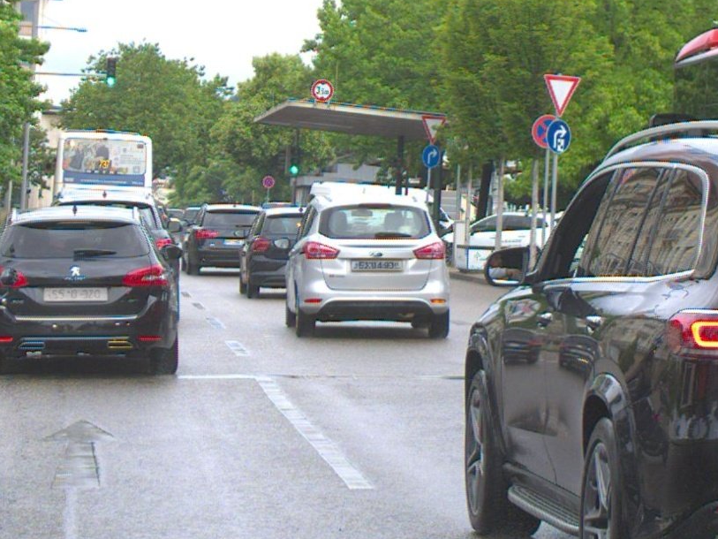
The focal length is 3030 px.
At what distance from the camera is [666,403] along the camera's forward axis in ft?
32.6

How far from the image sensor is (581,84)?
2115 inches

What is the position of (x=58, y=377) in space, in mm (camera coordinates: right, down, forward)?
(-2535, 908, 25465)

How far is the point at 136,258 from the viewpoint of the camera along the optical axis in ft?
83.1

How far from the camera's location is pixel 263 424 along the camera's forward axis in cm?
2061

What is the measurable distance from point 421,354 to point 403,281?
320 centimetres

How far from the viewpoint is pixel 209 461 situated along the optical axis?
57.9ft

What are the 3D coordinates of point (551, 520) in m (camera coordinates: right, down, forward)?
(0.83, 1.08, 13.24)

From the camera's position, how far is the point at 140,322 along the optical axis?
25.2m

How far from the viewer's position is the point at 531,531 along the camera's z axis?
43.6 ft

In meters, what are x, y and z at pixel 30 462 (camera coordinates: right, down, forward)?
(-1.90, 1.11, 17.41)

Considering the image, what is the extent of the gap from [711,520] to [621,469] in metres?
0.88

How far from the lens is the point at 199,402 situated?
2240 cm

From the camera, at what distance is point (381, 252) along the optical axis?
3258cm

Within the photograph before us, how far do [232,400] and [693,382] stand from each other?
1362 cm
